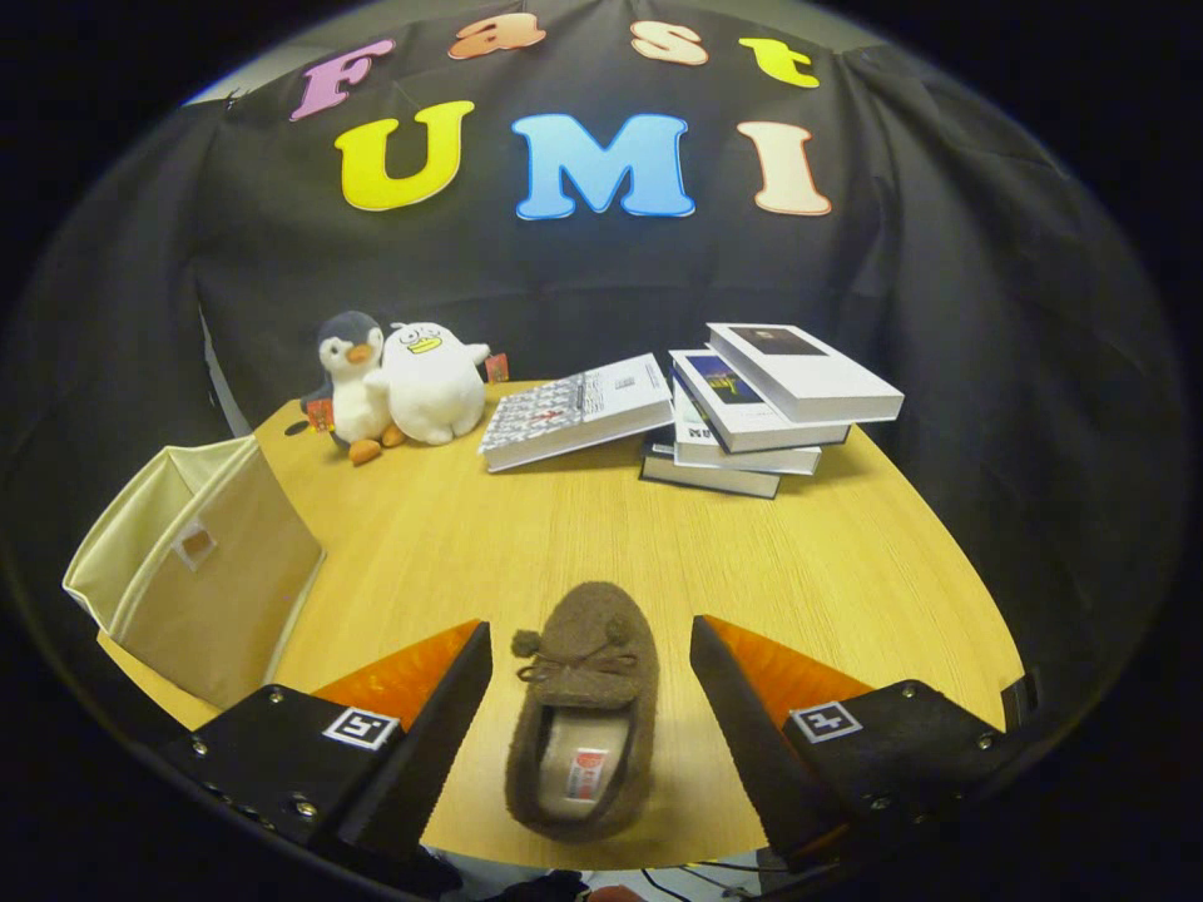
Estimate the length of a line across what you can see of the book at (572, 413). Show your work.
Real size ≈ 23.8 cm
Edge pixels: (483, 439), (668, 386)
Size in the image = √((668 - 483)² + (439 - 386)²) = 192 px
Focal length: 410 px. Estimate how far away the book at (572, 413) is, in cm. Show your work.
Distance from the camera = focal length × real size / size in the image = 410 × 23.8 / 192 = 50.8 cm
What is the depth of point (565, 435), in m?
0.473
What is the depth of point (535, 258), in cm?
69.4
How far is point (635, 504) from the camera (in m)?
0.439
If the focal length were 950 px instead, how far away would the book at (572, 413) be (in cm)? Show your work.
Distance from the camera = focal length × real size / size in the image = 950 × 23.8 / 192 = 117.8 cm
